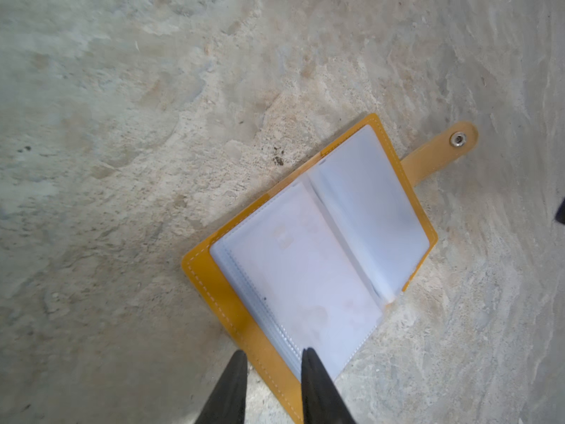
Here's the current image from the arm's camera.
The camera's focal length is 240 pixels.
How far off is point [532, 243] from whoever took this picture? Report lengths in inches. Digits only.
10.3
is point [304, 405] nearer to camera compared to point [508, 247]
yes
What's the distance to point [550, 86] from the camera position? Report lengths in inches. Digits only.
13.4
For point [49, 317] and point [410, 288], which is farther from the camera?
point [410, 288]
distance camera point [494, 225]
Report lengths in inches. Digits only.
9.3
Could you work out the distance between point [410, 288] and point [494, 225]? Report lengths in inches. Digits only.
5.2
